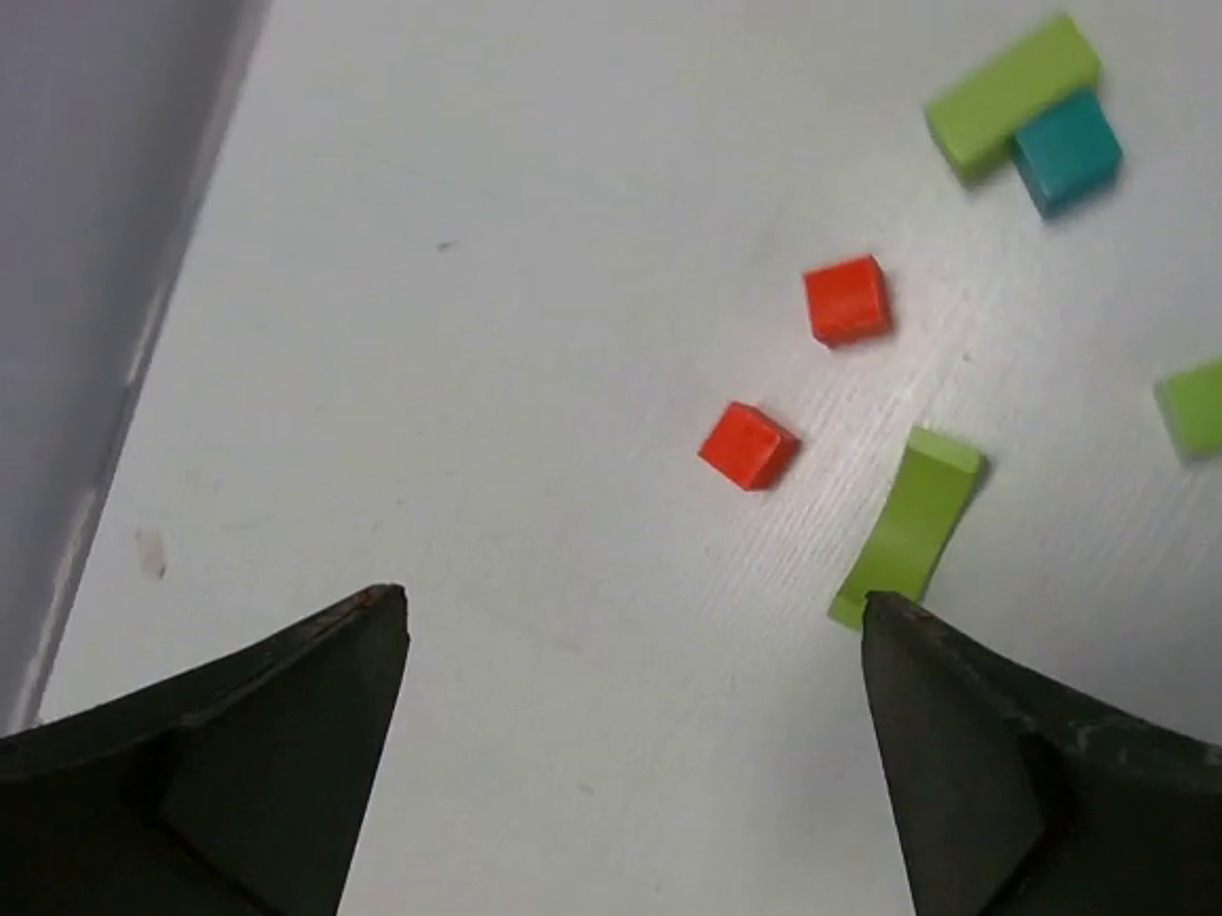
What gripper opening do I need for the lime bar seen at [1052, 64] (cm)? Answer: 2.4
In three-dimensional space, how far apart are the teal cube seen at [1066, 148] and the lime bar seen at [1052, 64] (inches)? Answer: 1.1
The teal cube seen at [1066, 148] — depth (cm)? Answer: 26.3
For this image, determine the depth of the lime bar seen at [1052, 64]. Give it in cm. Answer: 26.3
